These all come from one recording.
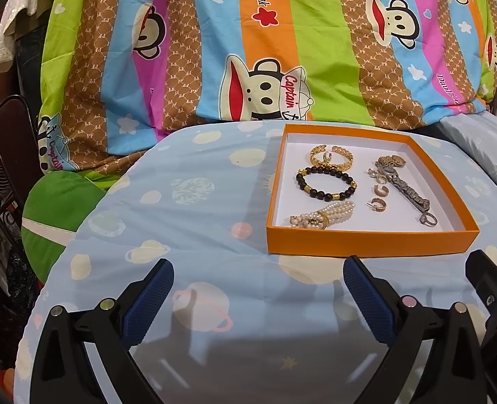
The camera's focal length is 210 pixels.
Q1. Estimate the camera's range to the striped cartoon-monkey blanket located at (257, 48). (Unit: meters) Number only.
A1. 0.397

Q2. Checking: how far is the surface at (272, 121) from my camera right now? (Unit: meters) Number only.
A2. 0.382

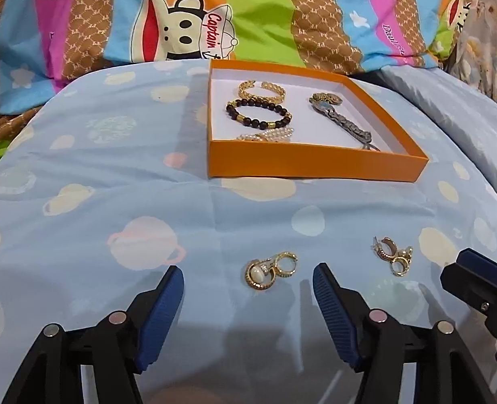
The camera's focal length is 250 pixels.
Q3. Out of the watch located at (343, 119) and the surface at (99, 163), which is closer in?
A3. surface at (99, 163)

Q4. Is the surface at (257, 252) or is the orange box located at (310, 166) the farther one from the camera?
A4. orange box located at (310, 166)

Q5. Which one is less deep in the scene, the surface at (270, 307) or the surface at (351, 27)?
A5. surface at (270, 307)

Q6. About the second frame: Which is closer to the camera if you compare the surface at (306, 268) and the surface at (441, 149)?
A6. surface at (306, 268)

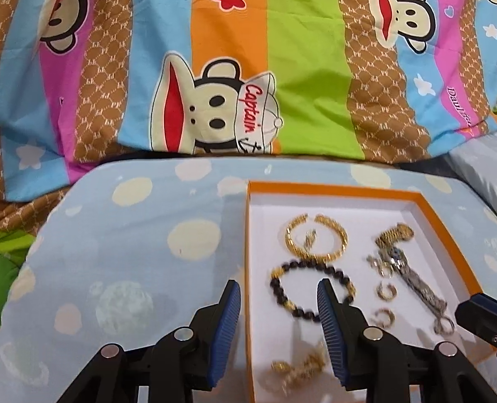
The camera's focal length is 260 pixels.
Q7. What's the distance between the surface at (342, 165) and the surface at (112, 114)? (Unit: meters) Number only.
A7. 0.376

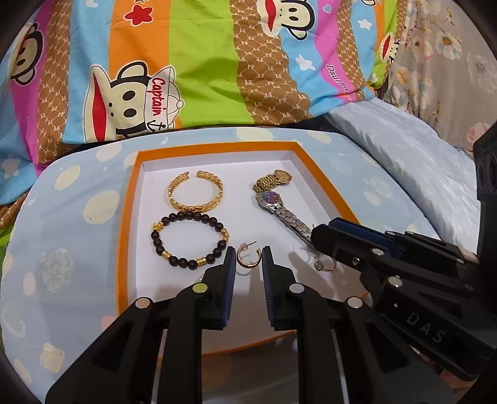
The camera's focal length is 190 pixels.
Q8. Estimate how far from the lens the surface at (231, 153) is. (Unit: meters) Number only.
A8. 0.232

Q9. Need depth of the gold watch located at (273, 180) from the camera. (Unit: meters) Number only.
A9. 0.216

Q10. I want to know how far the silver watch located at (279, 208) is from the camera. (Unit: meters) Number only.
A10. 0.193

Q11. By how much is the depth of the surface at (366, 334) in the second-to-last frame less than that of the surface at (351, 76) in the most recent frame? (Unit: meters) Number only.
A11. 0.414

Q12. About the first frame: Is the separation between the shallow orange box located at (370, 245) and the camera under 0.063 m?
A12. no

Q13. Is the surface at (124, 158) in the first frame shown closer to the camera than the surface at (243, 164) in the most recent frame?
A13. no

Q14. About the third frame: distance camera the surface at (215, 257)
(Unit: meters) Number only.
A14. 0.215

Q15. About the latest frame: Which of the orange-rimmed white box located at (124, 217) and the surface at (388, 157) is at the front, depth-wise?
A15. orange-rimmed white box located at (124, 217)

